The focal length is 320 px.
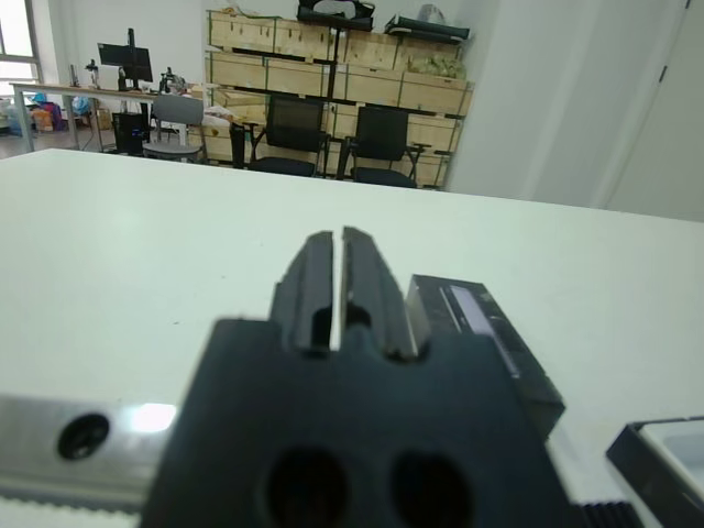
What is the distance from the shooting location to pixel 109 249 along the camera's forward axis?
0.276 m

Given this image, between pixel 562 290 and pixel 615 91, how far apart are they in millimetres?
2550

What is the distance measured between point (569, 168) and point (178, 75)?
135.71 inches

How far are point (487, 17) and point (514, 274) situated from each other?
2.750 m

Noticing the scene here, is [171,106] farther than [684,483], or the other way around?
[171,106]

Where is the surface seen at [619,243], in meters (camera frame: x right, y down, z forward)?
(0.424, -0.034, 0.479)

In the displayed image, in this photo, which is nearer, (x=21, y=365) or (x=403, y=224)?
(x=21, y=365)

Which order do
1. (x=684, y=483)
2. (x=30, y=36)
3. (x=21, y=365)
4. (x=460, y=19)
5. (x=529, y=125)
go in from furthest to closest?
(x=30, y=36) > (x=460, y=19) > (x=529, y=125) > (x=21, y=365) > (x=684, y=483)

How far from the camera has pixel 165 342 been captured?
0.609ft

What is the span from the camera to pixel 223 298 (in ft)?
0.759

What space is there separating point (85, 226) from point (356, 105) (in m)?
2.634

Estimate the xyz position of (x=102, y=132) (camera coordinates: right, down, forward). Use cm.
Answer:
(-251.3, -144.4, 346.8)

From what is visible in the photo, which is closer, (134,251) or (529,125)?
(134,251)

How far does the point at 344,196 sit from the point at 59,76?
4260 mm

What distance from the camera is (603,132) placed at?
2.086 metres

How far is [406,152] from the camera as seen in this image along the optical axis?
267.9cm

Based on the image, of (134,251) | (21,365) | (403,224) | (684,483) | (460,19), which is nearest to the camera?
(684,483)

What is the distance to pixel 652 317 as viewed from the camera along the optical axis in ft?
0.934

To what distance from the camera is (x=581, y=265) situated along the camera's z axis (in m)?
0.380

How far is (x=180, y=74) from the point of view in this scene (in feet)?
10.175

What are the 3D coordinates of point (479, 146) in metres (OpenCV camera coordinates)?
(1.084, -0.906, 2.456)

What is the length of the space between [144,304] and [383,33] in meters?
2.996

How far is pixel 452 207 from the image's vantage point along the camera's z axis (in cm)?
54.7
